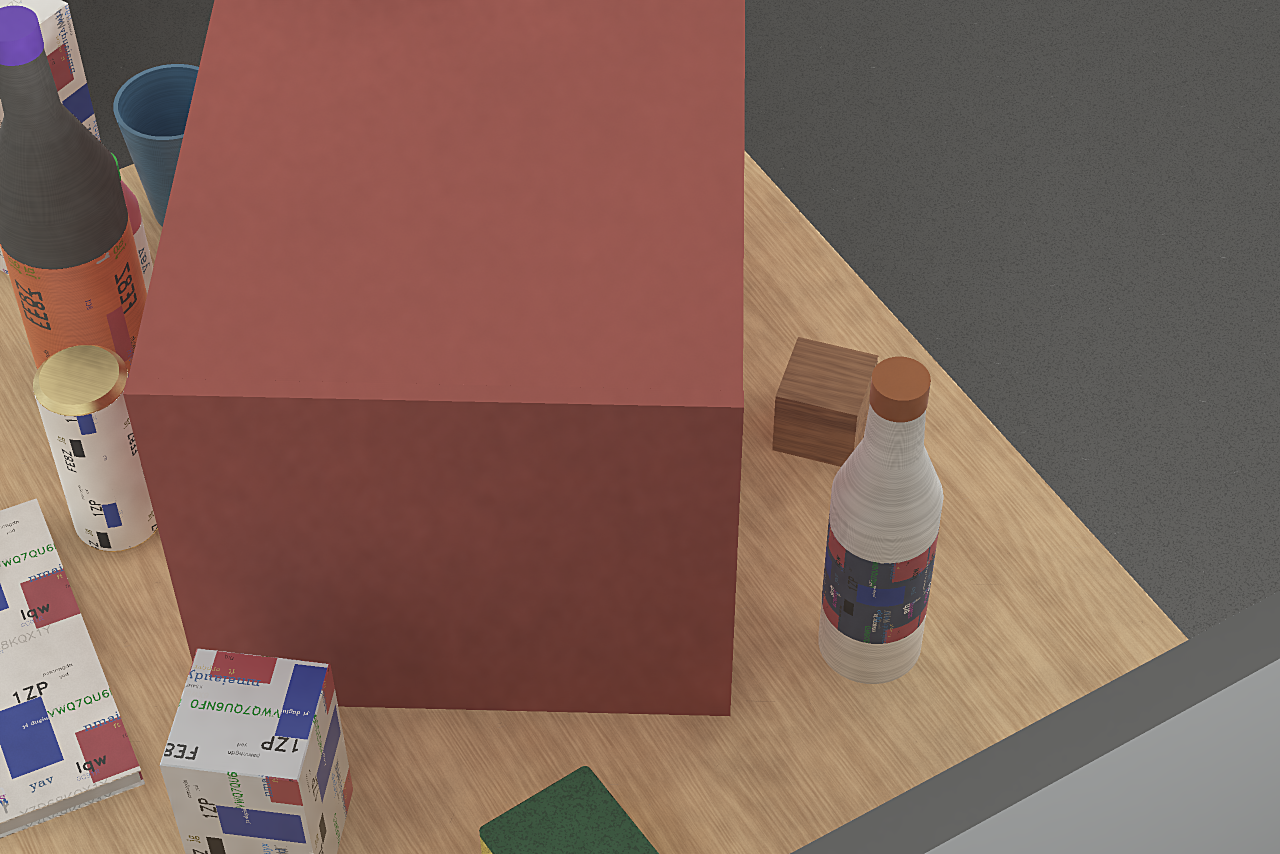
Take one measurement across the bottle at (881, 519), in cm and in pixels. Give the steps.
Actual size ≈ 5.9 cm
Opposite edges: (829, 514), (939, 525)
Apparent size = sqrt((939 - 829)^2 + (525 - 514)^2) = 111 px
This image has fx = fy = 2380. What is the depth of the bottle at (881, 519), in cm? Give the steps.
Distance = focal length * actual size / apparent size = 2380 * 5.9 / 111 = 126.5 cm
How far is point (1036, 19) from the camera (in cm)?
301.3
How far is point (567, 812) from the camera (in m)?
1.273
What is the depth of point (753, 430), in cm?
148.9
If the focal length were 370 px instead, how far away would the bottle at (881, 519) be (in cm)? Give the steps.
Distance = focal length * actual size / apparent size = 370 * 5.9 / 111 = 19.7 cm
